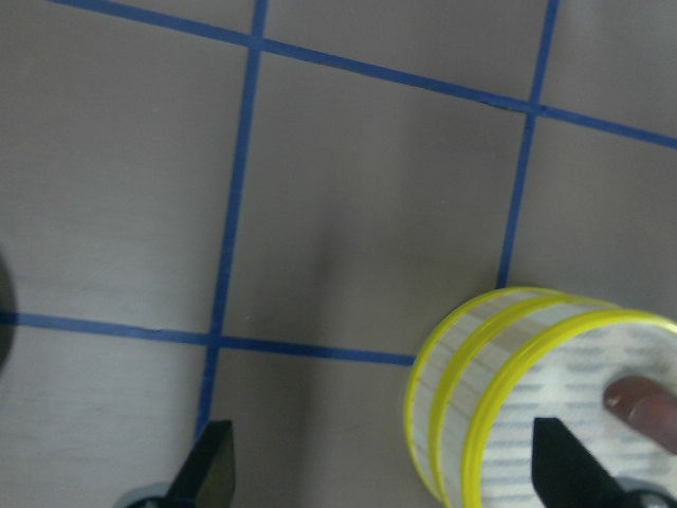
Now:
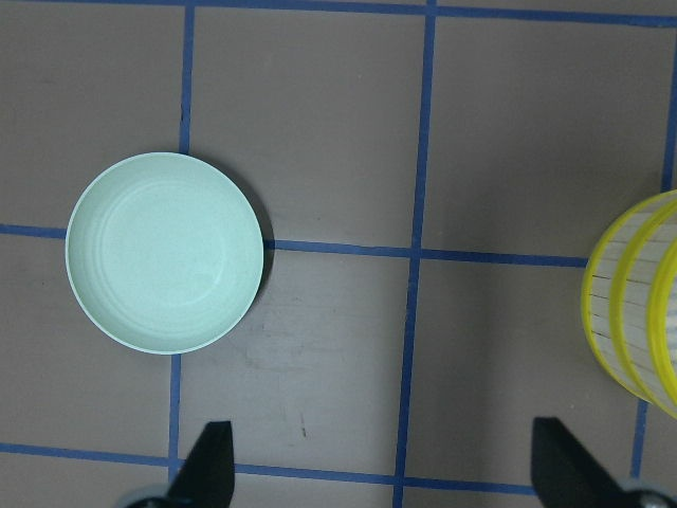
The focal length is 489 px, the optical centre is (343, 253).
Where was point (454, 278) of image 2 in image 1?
[260, 373]
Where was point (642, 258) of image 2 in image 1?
[464, 382]
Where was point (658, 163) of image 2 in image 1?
[496, 255]
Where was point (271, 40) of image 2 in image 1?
[34, 43]
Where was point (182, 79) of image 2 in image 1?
out of view
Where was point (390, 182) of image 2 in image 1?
[188, 249]
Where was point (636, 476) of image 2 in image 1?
out of view
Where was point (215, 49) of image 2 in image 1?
out of view
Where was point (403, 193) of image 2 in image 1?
[203, 264]
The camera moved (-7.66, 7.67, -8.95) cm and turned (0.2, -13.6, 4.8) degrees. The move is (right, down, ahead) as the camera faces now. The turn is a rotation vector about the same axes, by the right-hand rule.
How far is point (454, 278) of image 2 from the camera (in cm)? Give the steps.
Match in image 1: (260, 373)
Lens distortion: small
With the camera's turn undone = (260, 373) rotated by (-0.2, 13.6, -4.8) degrees = (387, 375)
Parallax in y = 375 - 278 = 97 px
Pixels from centre = 375 - 253 = 122 px
Depth = (focal length * move down - pixels from centre * move ahead) / parallax = (489 * 7.67 - 122 * (-8.95)) / 97 = (3750.63 - (-1091.9)) / 97 = 4842.53 / 97 = 49.9 cm
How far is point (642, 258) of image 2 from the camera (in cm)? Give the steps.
Match in image 1: (464, 382)
Lens distortion: small
With the camera's turn undone = (464, 382) rotated by (-0.2, 13.6, -4.8) degrees = (610, 380)
Parallax in y = 380 - 258 = 122 px
Pixels from centre = 380 - 253 = 127 px
Depth = (focal length * move down - pixels from centre * move ahead) / parallax = (489 * 7.67 - 127 * (-8.95)) / 122 = (3750.63 - (-1136.65)) / 122 = 4887.28 / 122 = 40.1 cm
